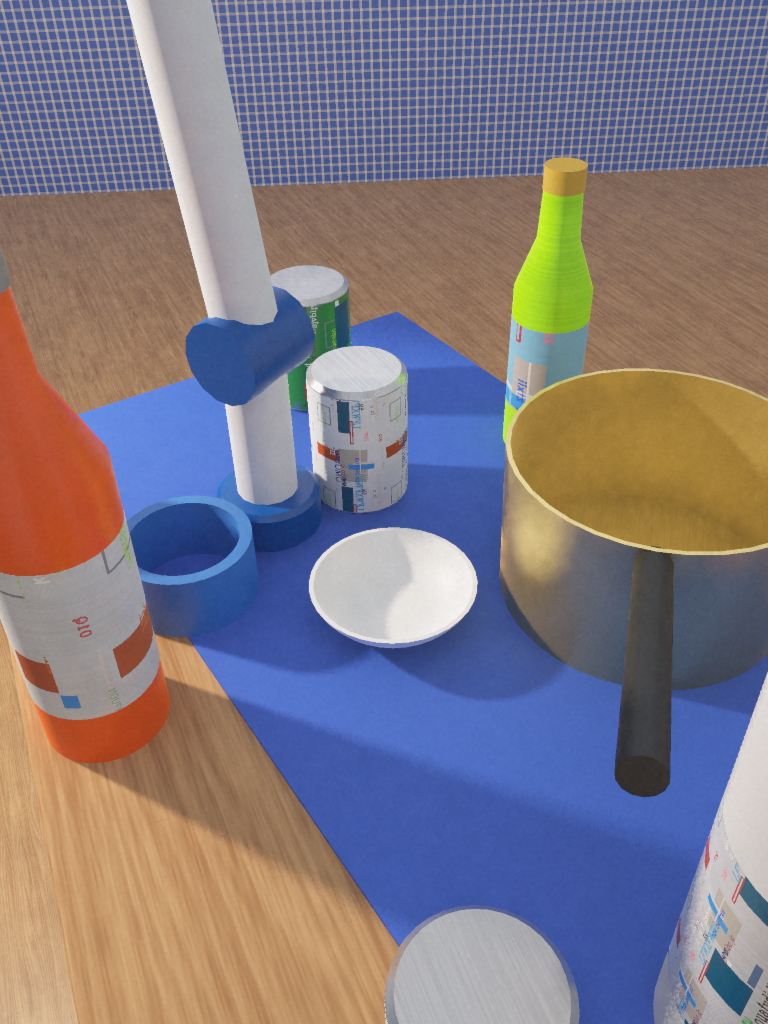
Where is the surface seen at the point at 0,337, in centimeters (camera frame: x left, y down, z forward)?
(16.6, -7.6, 40.6)

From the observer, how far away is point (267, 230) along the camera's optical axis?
10.626 ft

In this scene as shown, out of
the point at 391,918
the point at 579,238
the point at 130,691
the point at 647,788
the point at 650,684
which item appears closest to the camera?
the point at 647,788

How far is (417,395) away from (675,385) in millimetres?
262

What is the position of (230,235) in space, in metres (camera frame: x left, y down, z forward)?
(0.092, -0.166, 0.560)

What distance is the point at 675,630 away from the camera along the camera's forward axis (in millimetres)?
548

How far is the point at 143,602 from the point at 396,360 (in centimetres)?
27.2

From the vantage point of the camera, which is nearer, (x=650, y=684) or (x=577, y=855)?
(x=650, y=684)

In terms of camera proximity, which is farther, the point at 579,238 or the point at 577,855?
the point at 579,238

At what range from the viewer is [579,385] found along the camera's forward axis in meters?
0.660

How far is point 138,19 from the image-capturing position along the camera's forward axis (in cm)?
49.9

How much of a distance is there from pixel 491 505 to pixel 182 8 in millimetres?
400

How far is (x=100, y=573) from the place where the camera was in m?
0.476

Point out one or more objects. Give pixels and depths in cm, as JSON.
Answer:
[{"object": "bottle", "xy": [551, 292], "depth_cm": 68.9}]

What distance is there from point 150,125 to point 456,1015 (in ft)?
11.594

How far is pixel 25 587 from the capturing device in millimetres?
462

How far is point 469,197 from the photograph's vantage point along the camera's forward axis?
135.70 inches

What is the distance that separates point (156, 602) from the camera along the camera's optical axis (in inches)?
23.95
